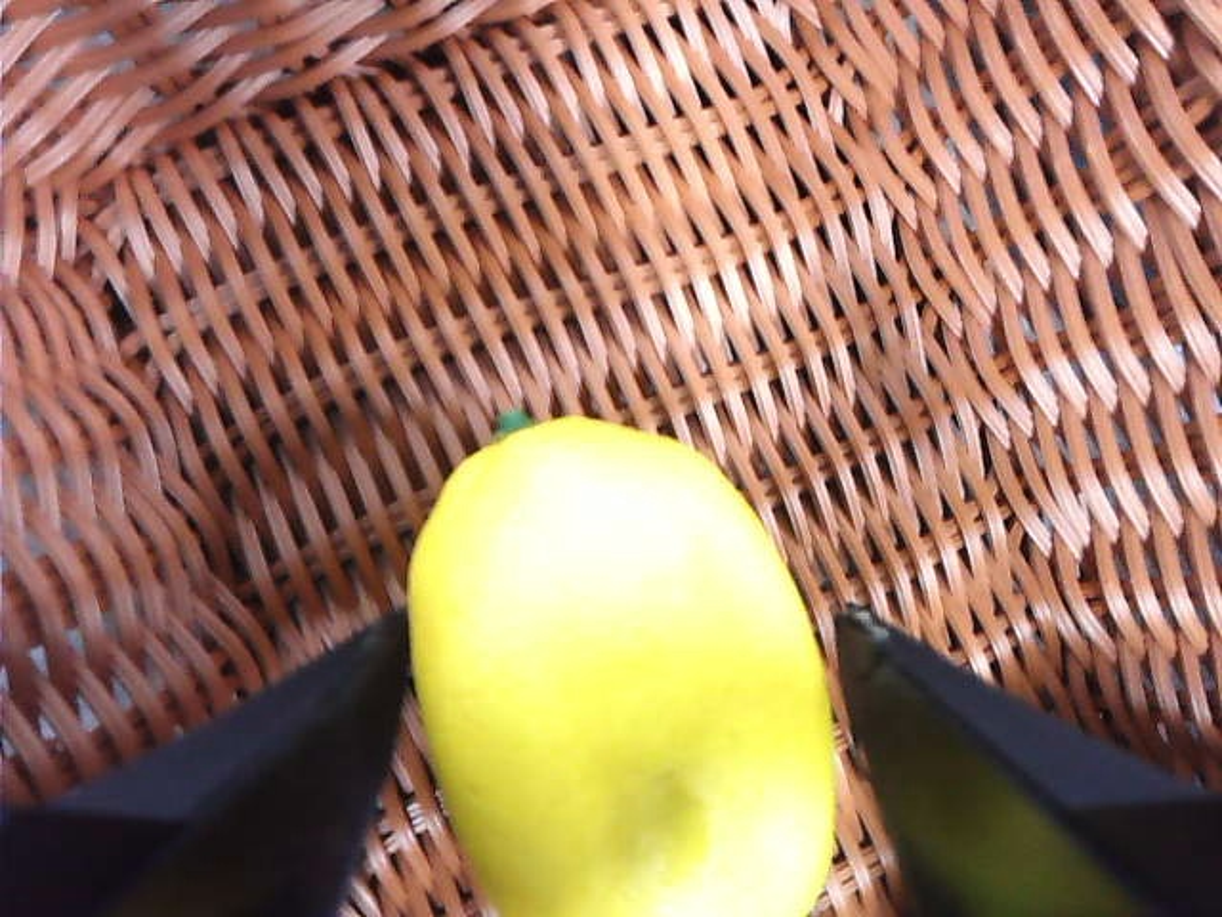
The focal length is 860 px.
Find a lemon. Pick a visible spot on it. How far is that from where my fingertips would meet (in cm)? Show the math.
Where the fingertips would meet: pixel (624, 635), depth ~ 13.3 cm
Lemon: pixel (623, 669), depth ~ 10.3 cm
Forward = object depth - fingertip depth = 10.3 - 13.3 = -3.0 cm
Right of the fingertips ~ 0.0 cm
Down from the fingertips ~ -0.2 cm
Total distance = sqrt(forward**2 + right**2 + down**2) = sqrt((-3.0)**2 + 0.0**2 + (-0.2)**2) = 3.0 cm
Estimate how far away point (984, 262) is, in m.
0.157
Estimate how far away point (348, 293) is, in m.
0.155
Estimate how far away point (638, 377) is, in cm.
16.2
